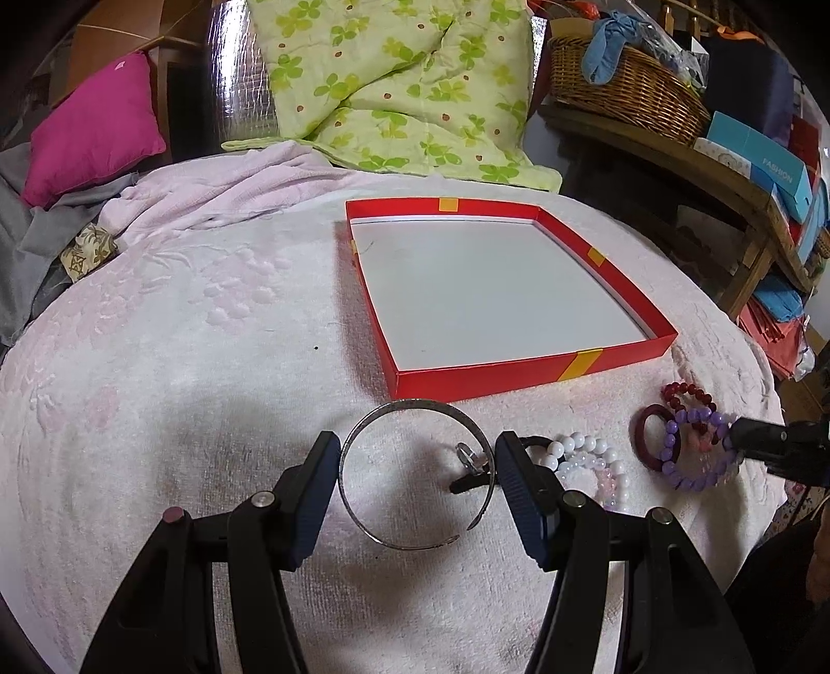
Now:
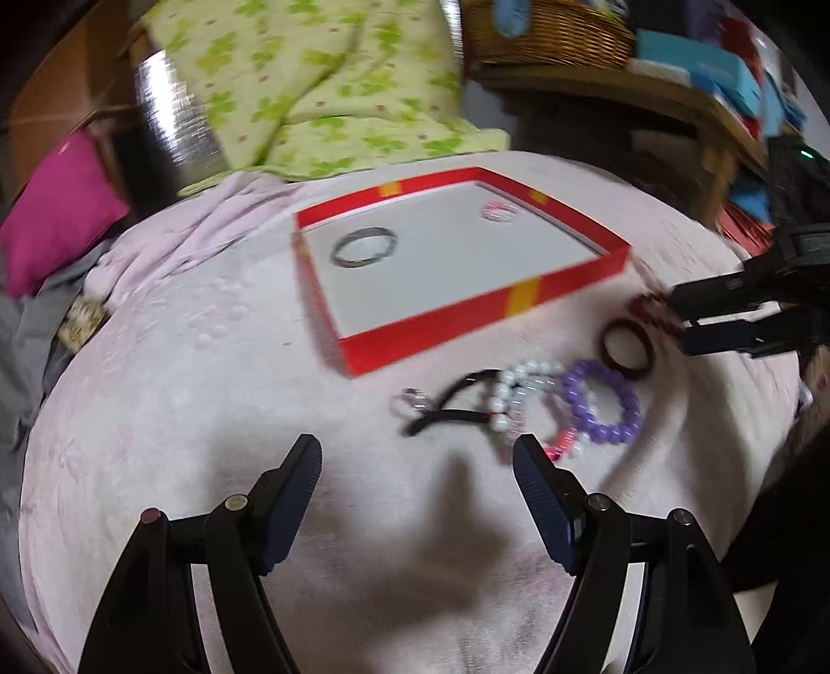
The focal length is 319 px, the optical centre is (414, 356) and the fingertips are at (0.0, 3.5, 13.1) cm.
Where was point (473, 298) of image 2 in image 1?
[537, 358]
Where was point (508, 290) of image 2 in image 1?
[570, 357]
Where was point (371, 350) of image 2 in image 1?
[426, 389]
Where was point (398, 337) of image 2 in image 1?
[458, 381]
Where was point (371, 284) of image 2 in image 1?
[420, 305]
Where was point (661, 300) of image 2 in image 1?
[692, 393]
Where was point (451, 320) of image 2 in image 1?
[510, 374]
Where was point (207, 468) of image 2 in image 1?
[203, 477]
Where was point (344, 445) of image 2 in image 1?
[374, 486]
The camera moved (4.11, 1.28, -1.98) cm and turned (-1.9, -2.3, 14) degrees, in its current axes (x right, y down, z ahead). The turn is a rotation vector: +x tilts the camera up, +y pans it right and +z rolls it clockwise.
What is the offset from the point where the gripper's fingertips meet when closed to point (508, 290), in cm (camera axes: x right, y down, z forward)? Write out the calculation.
In image 1: (570, 357)
Lens distortion: too large to triangulate
Depth: about 19.6 cm
Right of the camera: about 6.1 cm
Down from the camera: about -4.2 cm
From the fingertips = (right, down, depth) - fingertips = (6.1, -4.2, 19.6) - (0.0, 3.5, 13.1) = (6.1, -7.7, 6.5) cm
Between the fingers? no
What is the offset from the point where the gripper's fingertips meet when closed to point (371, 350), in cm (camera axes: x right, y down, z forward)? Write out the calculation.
In image 1: (426, 389)
Lens distortion: small
With the camera's turn undone = (426, 389) rotated by (1.9, 2.3, -14) degrees = (445, 373)
Shift in x = 445 - 371 = 74 px
Pixels from centre = 445 - 414 = 31 px
Depth = (focal length * move right - pixels from centre * move ahead) / shift = (319 * 4.11 - 31 * (-1.98)) / 74 = (1311.09 - (-61.38)) / 74 = 1372.47 / 74 = 18.5 cm
Right of the camera = (x - centre x) * depth / focal length = (371 - 414) * 18.5 / 319 = -2.5 cm
Down from the camera = (y - centre y) * depth / focal length = (350 - 356) * 18.5 / 319 = -0.3 cm
From the fingertips = (right, down, depth) - fingertips = (-2.5, -0.3, 18.5) - (0.0, 3.5, 13.1) = (-2.5, -3.8, 5.4) cm
Between the fingers? no
